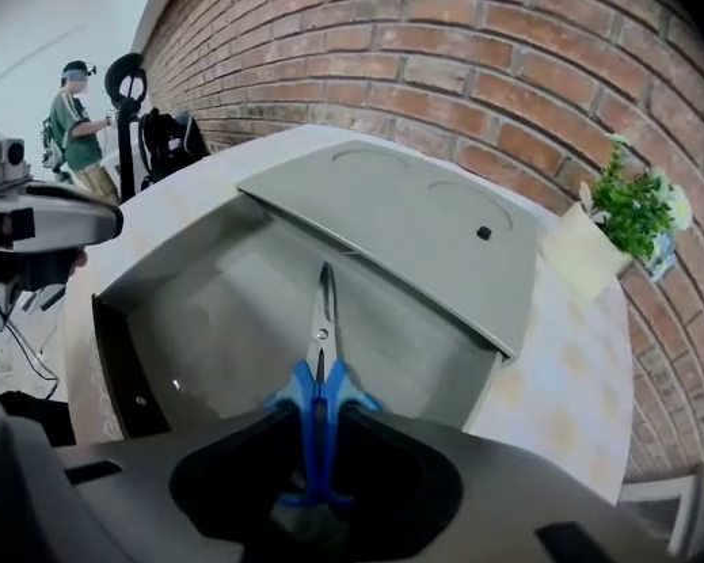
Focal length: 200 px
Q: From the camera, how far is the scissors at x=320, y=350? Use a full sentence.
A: The scissors at x=320, y=350 appear at a camera distance of 4.6 inches.
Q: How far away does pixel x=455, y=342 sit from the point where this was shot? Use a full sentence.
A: Pixel x=455, y=342 has a depth from the camera of 5.0 inches.
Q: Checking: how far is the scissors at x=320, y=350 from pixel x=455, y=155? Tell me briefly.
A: Straight-line distance, the scissors at x=320, y=350 to pixel x=455, y=155: 15.8 inches.
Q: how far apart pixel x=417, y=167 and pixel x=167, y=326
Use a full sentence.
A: The actual distance between pixel x=417, y=167 and pixel x=167, y=326 is close to 11.1 inches.
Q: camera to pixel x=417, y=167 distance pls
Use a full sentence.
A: Pixel x=417, y=167 sits 8.2 inches from the camera.
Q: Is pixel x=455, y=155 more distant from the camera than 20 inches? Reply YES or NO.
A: NO
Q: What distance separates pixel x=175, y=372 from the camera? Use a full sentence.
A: The distance between the camera and pixel x=175, y=372 comes out to 4.2 inches.
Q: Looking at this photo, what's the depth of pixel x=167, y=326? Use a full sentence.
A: In this image, the depth of pixel x=167, y=326 is roughly 4.9 inches.
